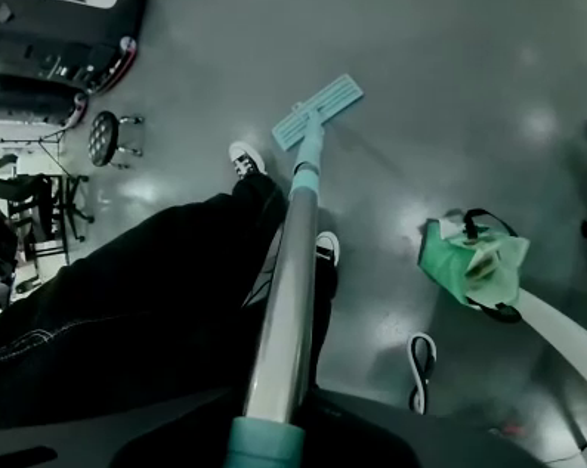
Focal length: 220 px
Q1. Calculate the distance from the green bag at pixel (x=470, y=266) to the surface at (x=371, y=142). Measure in m. Answer in JSON.
A1. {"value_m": 0.492}

Q2. Calculate the distance from the surface at (x=161, y=173) to the surface at (x=127, y=214). Measure in m. Answer in JSON.
A2. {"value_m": 0.483}

Q3. Calculate the distance from the surface at (x=445, y=104) to the surface at (x=388, y=394). Measure in m. Answer in JSON.
A3. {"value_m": 1.103}

Q4. Calculate the distance from the surface at (x=102, y=228) to the surface at (x=349, y=306). Measure in m. Answer in JSON.
A4. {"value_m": 1.956}

Q5. Next: the green bag at pixel (x=470, y=266) or the surface at (x=161, y=173), which is closer to the camera? Answer in JSON.
A5. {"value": "green bag at pixel (x=470, y=266)"}

